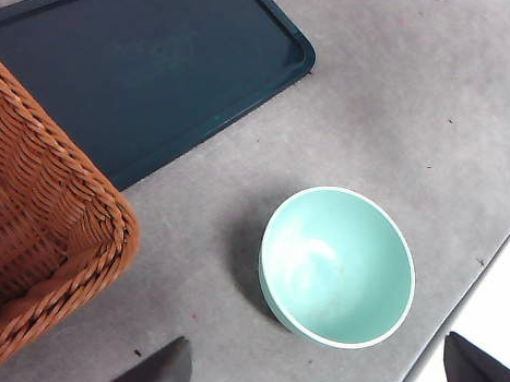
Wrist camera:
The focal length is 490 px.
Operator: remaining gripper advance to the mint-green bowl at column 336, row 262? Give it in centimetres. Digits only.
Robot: 26.9
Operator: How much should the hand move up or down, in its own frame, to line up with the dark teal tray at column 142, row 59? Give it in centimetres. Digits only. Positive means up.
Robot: 5.9
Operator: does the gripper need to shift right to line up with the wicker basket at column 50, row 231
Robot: no
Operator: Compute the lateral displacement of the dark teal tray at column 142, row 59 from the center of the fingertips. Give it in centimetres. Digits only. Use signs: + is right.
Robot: -14.5
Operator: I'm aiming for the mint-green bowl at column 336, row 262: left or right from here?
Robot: right
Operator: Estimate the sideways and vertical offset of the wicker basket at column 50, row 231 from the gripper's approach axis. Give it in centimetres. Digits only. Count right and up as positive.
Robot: -17.5, -4.3
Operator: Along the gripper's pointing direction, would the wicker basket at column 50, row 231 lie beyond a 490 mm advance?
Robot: no
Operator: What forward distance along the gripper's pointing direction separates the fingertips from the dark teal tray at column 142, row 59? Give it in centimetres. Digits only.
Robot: 32.3
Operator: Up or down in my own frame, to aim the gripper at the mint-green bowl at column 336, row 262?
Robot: down
